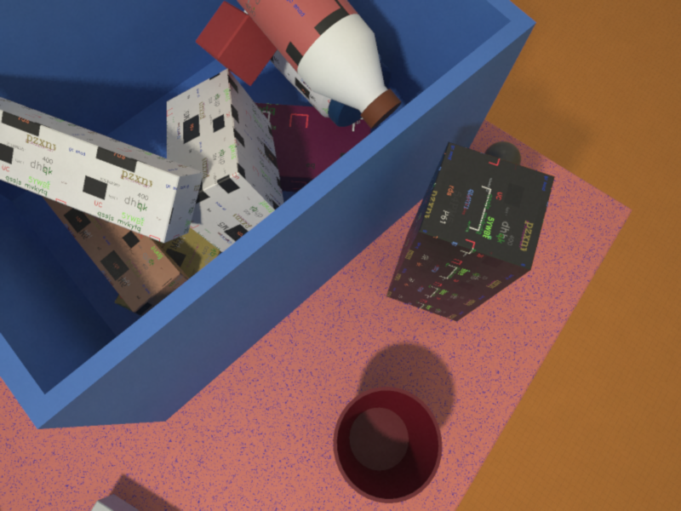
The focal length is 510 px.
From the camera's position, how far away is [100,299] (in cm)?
50.7

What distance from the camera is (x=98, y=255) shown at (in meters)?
0.414

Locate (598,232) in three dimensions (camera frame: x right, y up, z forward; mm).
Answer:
(278, 25, 544)

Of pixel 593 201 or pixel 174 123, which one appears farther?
pixel 593 201

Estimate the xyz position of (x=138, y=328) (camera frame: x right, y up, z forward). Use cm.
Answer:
(-11.4, -4.1, 28.4)

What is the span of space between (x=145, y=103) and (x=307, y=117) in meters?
0.190

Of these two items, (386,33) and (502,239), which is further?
(386,33)

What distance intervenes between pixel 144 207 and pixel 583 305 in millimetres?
1349

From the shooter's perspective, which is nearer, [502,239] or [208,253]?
[502,239]

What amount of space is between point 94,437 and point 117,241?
19.5 cm

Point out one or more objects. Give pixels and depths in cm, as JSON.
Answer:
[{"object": "bottle", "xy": [329, 51], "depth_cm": 35.6}, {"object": "box", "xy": [471, 232], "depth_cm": 33.0}, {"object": "cube", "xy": [237, 43], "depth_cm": 39.9}]

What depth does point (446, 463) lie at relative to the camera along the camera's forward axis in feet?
1.547

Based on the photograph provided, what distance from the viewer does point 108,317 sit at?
1.646ft

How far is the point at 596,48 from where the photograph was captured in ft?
5.461

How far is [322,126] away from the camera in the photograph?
52.8 cm

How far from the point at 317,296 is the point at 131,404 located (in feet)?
0.695

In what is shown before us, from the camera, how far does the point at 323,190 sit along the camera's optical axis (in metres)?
0.311

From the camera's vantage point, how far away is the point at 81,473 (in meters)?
0.462
